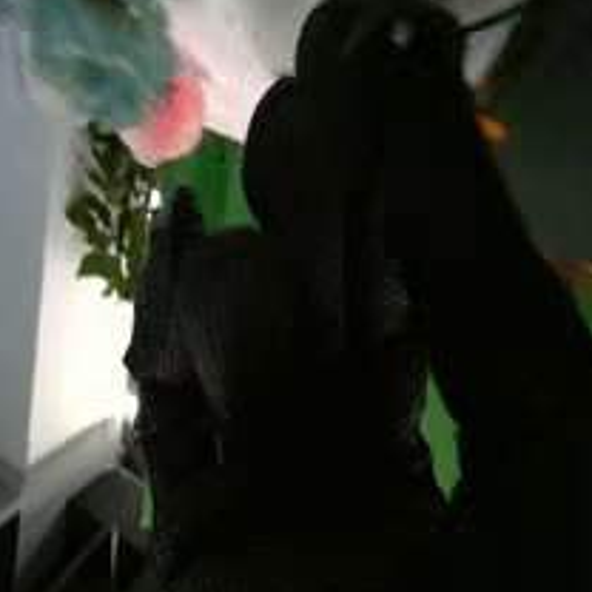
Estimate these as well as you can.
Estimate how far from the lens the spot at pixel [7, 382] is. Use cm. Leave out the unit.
256
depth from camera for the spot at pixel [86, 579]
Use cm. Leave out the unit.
284
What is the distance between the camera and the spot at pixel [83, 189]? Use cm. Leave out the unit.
269
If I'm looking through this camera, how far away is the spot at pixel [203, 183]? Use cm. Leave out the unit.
131
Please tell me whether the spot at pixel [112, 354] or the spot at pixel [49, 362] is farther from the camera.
spot at pixel [112, 354]
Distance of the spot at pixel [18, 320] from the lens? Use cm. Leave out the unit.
251
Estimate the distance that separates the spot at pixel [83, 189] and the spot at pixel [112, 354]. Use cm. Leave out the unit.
106
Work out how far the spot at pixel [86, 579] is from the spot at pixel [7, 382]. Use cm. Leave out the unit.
116
